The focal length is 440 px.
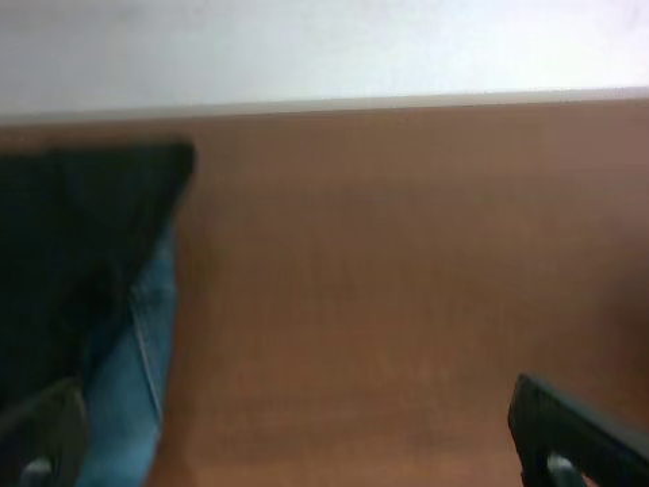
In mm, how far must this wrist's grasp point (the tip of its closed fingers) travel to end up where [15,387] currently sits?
202

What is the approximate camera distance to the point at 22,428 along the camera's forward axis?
7.1 cm

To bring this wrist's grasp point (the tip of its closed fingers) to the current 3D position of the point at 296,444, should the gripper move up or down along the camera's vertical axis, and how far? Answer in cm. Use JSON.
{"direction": "down", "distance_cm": 10.2}

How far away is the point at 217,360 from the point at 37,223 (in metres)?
0.17

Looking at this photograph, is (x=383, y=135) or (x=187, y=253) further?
(x=383, y=135)

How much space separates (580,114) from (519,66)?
0.10 m

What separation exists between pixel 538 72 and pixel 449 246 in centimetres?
30.5

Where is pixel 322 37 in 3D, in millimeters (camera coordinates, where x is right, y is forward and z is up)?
(-3, 507, 238)

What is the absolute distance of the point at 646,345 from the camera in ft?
1.16

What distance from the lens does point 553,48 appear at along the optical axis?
0.54 meters

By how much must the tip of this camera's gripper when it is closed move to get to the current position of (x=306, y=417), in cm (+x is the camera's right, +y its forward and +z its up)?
(-0.7, 21.3, -8.9)

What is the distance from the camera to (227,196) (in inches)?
18.04

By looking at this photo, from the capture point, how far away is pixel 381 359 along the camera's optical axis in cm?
34.0

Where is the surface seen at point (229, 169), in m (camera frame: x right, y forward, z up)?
(-0.107, 0.487, 0.082)

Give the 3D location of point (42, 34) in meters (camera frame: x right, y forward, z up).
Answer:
(-0.317, 0.473, 0.235)

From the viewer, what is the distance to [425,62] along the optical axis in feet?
1.78

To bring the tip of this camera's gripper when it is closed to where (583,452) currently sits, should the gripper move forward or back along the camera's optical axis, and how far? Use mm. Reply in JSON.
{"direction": "back", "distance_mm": 21}

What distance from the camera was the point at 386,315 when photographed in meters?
0.37

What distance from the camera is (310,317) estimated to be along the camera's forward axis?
0.36m

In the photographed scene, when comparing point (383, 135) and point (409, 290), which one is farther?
point (383, 135)

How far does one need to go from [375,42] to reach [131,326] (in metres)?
0.41

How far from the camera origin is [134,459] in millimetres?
254

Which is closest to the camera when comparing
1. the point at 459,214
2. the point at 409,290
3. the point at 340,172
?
the point at 409,290

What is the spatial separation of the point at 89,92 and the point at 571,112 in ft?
1.99

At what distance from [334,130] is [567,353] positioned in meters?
0.34

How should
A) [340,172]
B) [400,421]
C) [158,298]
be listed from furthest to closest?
[340,172]
[158,298]
[400,421]

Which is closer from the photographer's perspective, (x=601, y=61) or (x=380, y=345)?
(x=380, y=345)
